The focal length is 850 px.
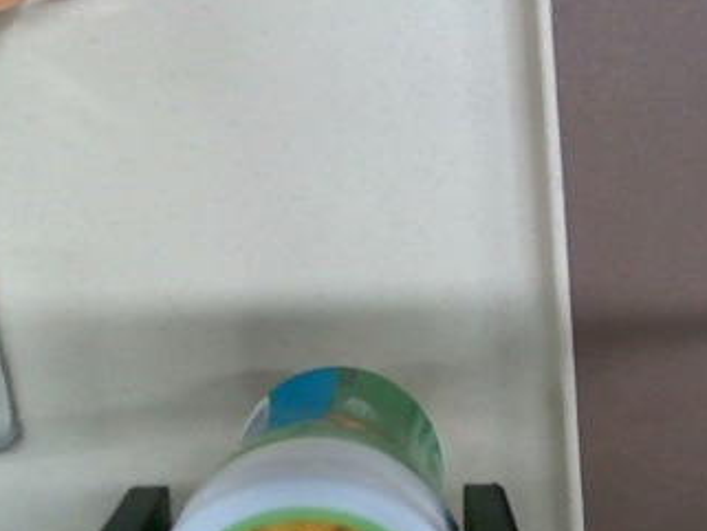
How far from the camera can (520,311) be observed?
0.220 meters

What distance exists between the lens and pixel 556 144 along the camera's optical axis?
0.700 feet

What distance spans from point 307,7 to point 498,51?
1.98 inches

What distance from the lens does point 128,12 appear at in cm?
21.9

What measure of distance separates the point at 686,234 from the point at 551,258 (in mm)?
36

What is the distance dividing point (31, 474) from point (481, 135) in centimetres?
15.4

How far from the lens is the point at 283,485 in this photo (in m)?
0.136

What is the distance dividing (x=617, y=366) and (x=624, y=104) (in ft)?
0.225

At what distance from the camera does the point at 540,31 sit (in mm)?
209

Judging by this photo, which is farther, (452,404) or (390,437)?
(452,404)

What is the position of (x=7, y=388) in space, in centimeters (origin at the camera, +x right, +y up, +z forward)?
(-9.5, -3.4, 23.6)

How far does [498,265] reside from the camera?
0.719 ft

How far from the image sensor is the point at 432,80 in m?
0.215

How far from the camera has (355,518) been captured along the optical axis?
0.134 m

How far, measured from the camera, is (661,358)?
22.2 cm

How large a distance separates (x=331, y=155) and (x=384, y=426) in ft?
0.247

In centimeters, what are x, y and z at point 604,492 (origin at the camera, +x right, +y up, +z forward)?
(6.7, -6.1, 22.8)

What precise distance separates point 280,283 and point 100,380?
0.057 metres

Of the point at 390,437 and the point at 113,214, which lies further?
the point at 113,214

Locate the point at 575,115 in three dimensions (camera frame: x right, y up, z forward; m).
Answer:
(0.057, 0.039, 0.215)
